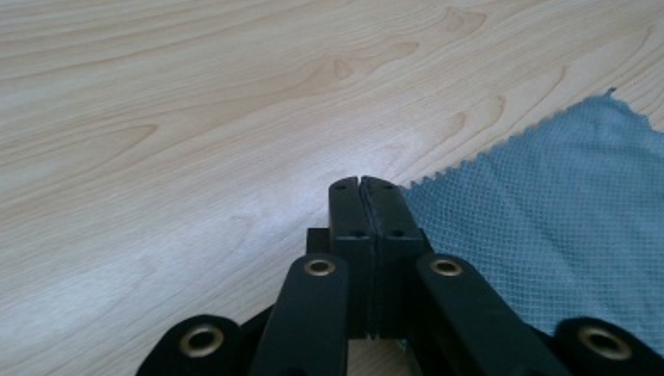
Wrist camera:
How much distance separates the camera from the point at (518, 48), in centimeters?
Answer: 25.1 centimeters
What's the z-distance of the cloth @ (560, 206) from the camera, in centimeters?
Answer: 19.3 centimeters
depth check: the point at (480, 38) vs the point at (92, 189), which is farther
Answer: the point at (480, 38)
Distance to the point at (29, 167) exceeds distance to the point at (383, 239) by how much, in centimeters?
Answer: 6.8 centimeters
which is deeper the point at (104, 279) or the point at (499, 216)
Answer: the point at (499, 216)
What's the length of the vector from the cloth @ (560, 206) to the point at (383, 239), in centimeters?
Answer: 15.2 centimeters
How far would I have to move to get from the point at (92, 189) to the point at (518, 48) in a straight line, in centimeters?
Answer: 26.4 centimeters
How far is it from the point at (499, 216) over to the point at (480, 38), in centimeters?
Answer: 13.4 centimeters
